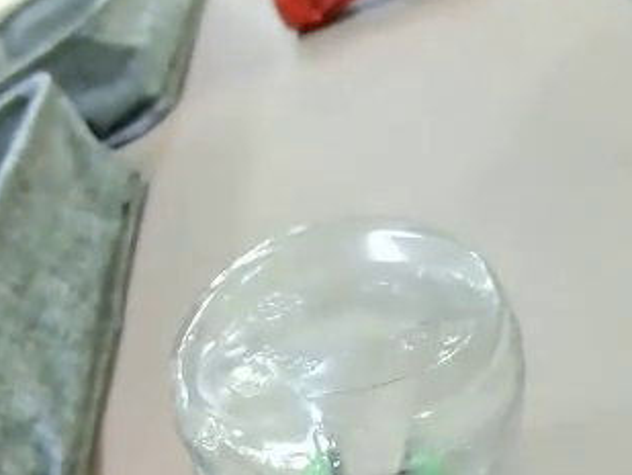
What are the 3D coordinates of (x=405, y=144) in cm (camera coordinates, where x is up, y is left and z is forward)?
(4.3, -4.1, 33.9)

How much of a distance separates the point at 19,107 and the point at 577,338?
1.135 feet

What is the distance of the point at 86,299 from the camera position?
0.331 metres

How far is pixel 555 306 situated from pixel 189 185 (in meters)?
0.242

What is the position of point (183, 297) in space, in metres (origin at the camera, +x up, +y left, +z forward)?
(-0.027, 0.061, 0.338)

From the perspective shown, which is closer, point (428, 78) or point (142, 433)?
point (142, 433)

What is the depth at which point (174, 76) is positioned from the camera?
52.9cm

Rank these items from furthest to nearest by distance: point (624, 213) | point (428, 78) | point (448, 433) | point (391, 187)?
1. point (428, 78)
2. point (391, 187)
3. point (624, 213)
4. point (448, 433)

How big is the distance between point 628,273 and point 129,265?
250 millimetres

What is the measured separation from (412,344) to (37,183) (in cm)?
28.1

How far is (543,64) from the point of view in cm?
33.4

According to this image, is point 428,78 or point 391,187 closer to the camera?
point 391,187

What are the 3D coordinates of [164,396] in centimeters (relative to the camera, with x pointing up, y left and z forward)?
(-6.3, 6.2, 29.3)

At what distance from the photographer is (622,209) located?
0.246 m

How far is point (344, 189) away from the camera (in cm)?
33.7

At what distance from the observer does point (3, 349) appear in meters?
0.267

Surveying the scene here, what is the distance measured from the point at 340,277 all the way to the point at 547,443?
0.121m

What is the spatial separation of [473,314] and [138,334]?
261 millimetres

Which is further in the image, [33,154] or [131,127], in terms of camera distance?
[131,127]

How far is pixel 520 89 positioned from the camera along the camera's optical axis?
32.8cm

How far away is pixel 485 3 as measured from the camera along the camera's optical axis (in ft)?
1.335

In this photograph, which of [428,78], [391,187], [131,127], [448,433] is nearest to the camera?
[448,433]

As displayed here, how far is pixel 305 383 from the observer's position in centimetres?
9.4
